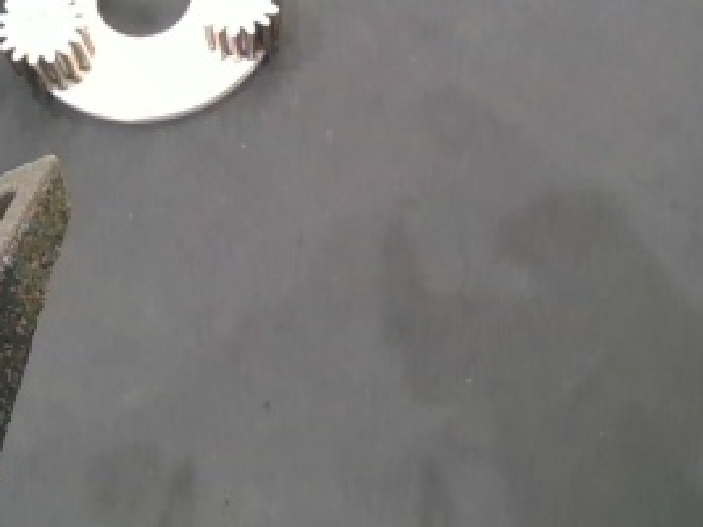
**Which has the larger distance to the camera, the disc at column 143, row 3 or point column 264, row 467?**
the disc at column 143, row 3

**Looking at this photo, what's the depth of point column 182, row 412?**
37.9 centimeters

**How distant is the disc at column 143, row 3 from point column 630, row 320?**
28.8 centimeters

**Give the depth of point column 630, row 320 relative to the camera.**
40.0 centimeters

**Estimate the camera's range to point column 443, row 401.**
38.5 centimeters

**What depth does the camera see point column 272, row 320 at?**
39.2 centimeters

